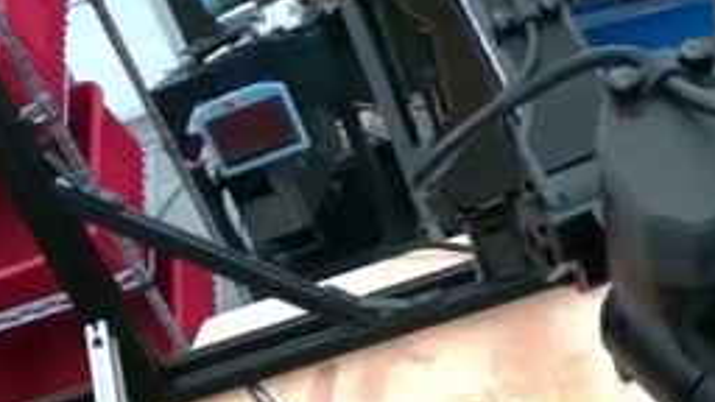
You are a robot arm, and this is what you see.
- depth at pixel (87, 40) (feet): 7.4
- depth at pixel (453, 364) (feet): 2.4
- depth at pixel (141, 149) (feet): 7.3
- depth at pixel (713, 82) (feet): 0.9
- depth at pixel (691, 160) (feet): 0.8
- depth at pixel (54, 325) (feet): 6.6
- camera depth of pixel (629, 32) (feet): 10.3
